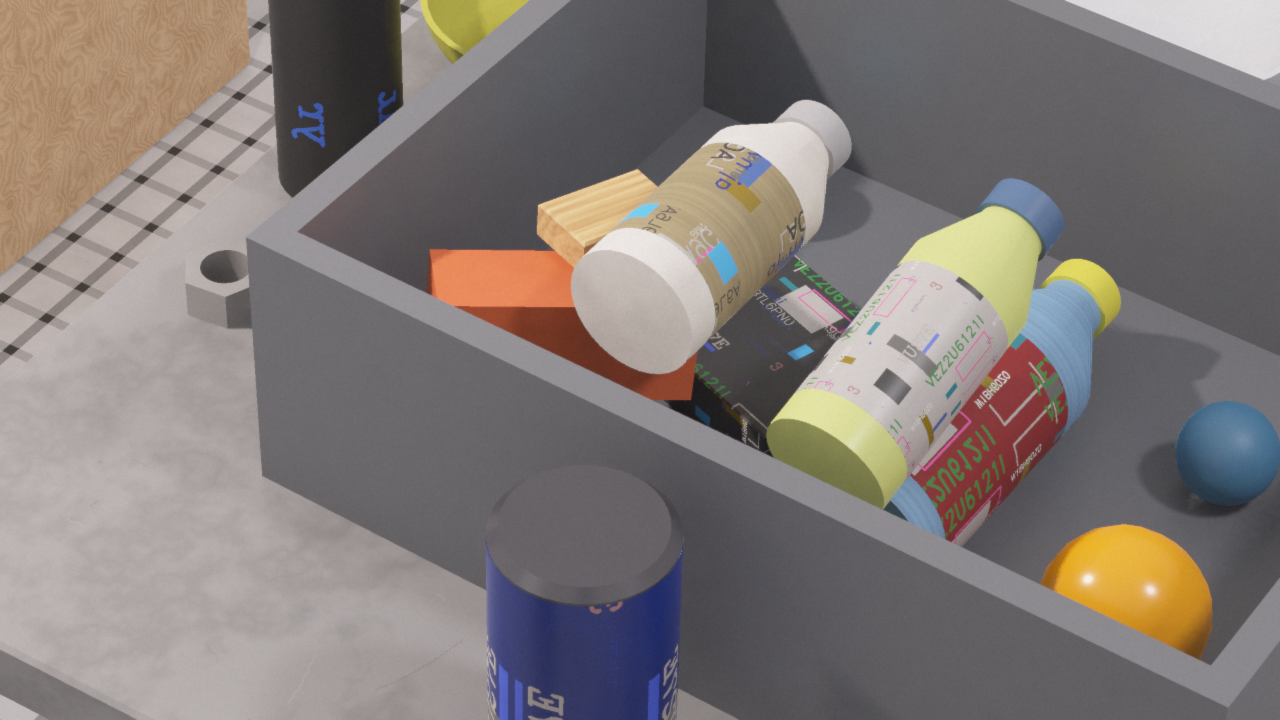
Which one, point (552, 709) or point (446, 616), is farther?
point (446, 616)

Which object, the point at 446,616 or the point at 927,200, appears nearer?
the point at 446,616

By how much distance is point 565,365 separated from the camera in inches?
51.32

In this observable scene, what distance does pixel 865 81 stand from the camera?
1.538 m

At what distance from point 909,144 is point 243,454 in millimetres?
311

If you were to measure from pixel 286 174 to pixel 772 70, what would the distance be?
20.8 cm

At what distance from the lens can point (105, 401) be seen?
4.795 ft

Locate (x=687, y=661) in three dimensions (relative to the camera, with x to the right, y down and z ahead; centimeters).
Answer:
(1.7, 10.8, 134.1)

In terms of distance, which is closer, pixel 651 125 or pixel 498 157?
pixel 498 157

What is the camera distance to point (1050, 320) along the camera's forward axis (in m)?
1.413

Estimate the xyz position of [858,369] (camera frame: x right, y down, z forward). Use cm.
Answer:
(7.6, 0.3, 130.4)

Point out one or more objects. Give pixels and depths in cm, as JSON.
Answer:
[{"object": "bottle", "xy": [919, 348], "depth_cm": 130.9}, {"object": "ball", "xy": [1227, 453], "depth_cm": 139.9}]

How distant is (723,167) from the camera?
1.370 m

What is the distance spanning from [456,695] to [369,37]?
29.0 centimetres

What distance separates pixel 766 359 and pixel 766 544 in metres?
0.174

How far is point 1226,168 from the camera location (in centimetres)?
145.1

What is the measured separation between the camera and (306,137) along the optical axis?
4.987 ft

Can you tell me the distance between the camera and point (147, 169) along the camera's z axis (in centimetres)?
305.4
